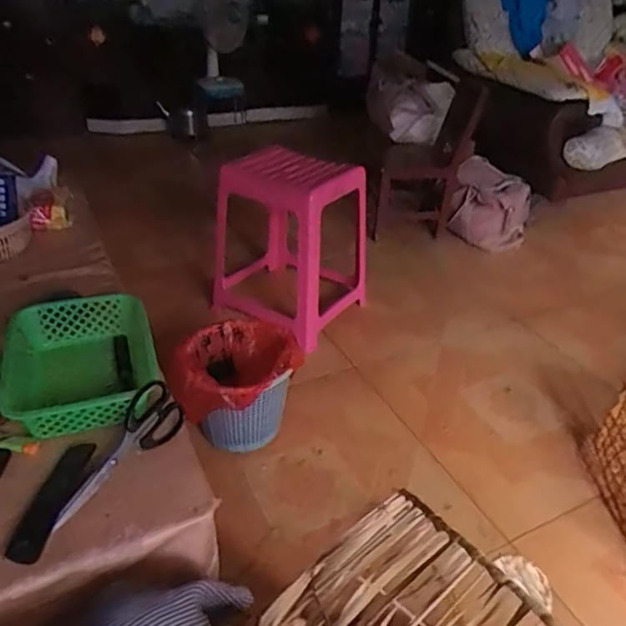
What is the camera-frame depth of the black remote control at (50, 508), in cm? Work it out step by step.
Edge pixels: (85, 443), (15, 563)
Physical span across the view ≈ 15.1 cm
Span in the image = √((85 − 15)² + (563 − 443)²) = 139 px
Focal length ≈ 550 px
Depth = focal length × physical span / span in the image = 550 × 15.1 / 139 = 59.7 cm
